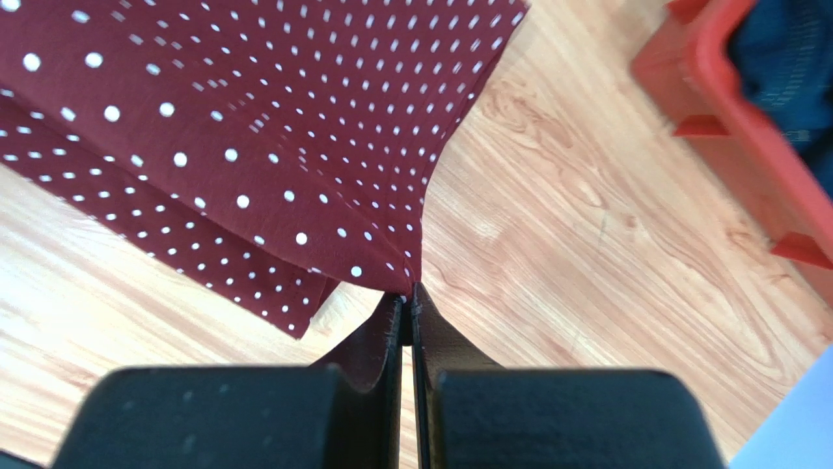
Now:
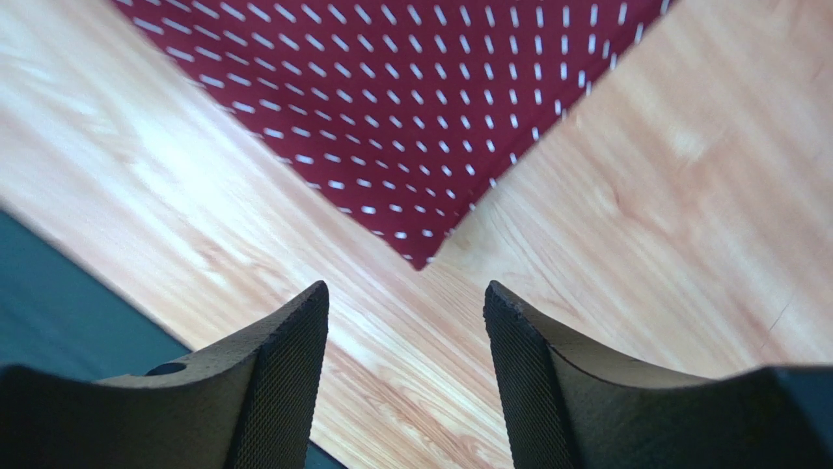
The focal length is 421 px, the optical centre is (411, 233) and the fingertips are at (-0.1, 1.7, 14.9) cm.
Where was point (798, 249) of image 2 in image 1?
[576, 292]
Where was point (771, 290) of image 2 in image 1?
[565, 325]
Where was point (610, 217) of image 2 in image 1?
[440, 291]
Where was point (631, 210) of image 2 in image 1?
[455, 283]
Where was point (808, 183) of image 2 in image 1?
[574, 244]
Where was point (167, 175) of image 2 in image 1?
[25, 318]
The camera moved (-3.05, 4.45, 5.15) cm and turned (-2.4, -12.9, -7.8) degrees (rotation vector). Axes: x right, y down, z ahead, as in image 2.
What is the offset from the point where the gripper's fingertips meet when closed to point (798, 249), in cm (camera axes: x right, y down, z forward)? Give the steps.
Match in image 1: (576, 292)
Lens distortion: small
Corrected for the turn = (576, 292) rotated by (2.4, 12.9, 7.8) degrees = (686, 312)
Parallax in x = 686 − 798 = -112 px
Pixels from centre = 686 − 411 = 275 px
Depth = (focal length × move right − pixels from centre × move ahead) ÷ parallax = (421 × (-3.05) − 275 × 5.15) ÷ (-112) = (-1284.05 − 1416.25) ÷ (-112) = -2700.3 ÷ (-112) = 24.1 cm
Right of the camera ≈ 22.5 cm
Down from the camera ≈ 1.0 cm
From the fingertips = (right, down, depth) − fingertips = (22.5, 1.0, 24.1) − (-0.1, 1.7, 14.9) = (22.6, -0.7, 9.2) cm
Would the fingertips close on that exact spot? no
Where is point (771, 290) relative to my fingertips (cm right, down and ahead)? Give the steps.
Match in image 1: (565, 325)
Lens distortion: small
Corrected for the turn = (565, 325) rotated by (2.4, 12.9, 7.8) degrees = (667, 345)
Parallax in x = 667 − 771 = -104 px
Pixels from centre = 667 − 411 = 256 px
Depth = (focal length × move right − pixels from centre × move ahead) ÷ parallax = (421 × (-3.05) − 256 × 5.15) ÷ (-104) = (-1284.05 − 1318.4) ÷ (-104) = -2602.45 ÷ (-104) = 25.0 cm
Right of the camera ≈ 21.7 cm
Down from the camera ≈ 3.5 cm
From the fingertips = (right, down, depth) − fingertips = (21.7, 3.5, 25.0) − (-0.1, 1.7, 14.9) = (21.8, 1.8, 10.1) cm
Would the fingertips close on that exact spot? no
